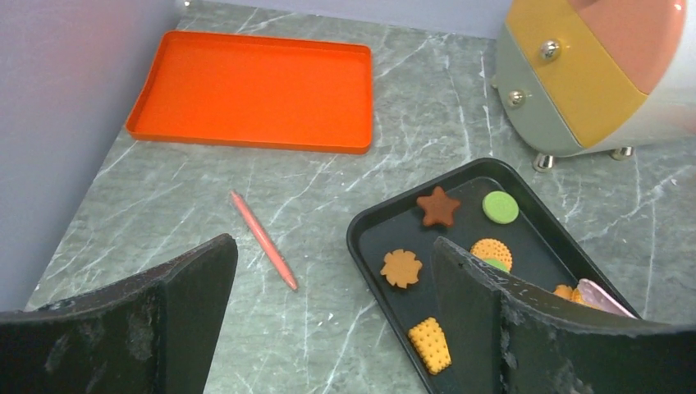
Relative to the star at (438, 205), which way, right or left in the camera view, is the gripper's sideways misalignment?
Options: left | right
left
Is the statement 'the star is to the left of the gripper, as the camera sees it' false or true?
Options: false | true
false
